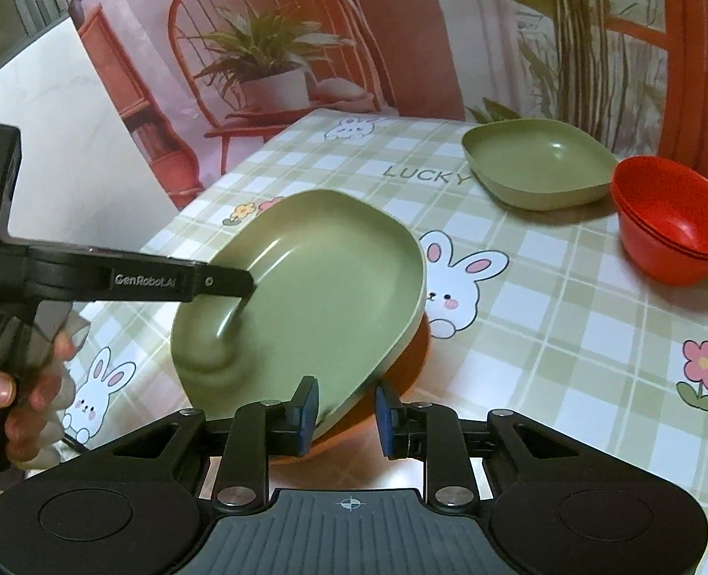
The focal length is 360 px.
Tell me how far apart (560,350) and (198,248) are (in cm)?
38.3

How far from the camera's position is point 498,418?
0.272 ft

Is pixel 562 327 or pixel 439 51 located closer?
pixel 562 327

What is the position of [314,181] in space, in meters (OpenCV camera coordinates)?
(-0.046, -0.124, 0.423)

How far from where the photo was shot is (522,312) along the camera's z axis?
23.9cm

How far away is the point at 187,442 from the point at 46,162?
126.2 centimetres

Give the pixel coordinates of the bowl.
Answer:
[403,366]

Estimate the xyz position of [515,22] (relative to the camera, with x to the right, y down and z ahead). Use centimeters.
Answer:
(19.7, -32.2, 33.7)

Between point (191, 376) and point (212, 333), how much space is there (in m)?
0.03

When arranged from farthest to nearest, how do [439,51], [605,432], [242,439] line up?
[439,51]
[605,432]
[242,439]

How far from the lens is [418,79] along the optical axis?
484mm

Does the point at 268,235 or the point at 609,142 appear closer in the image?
the point at 268,235

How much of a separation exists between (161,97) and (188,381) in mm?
793

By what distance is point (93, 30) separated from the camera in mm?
571

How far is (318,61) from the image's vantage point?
20.74 inches

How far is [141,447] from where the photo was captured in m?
0.07

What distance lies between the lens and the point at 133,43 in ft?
1.91

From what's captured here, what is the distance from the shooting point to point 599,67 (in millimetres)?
316
